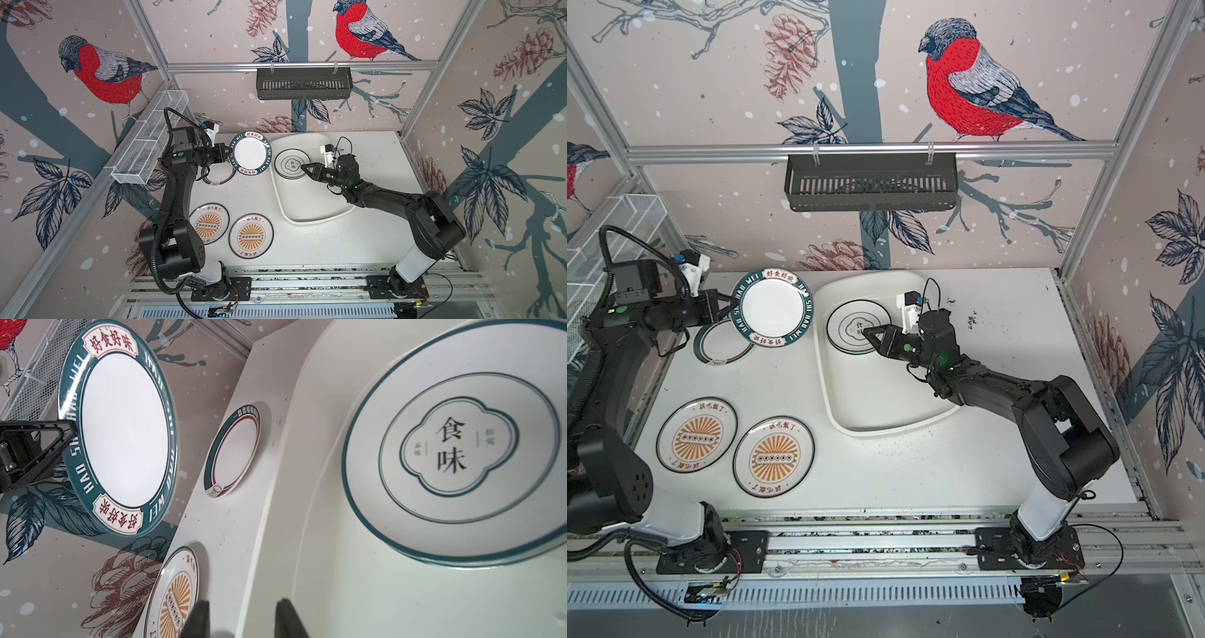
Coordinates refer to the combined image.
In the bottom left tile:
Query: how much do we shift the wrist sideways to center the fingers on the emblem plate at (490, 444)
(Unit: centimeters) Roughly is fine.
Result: 18 to the right
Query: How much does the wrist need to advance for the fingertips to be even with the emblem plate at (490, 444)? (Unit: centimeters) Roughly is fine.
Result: 12
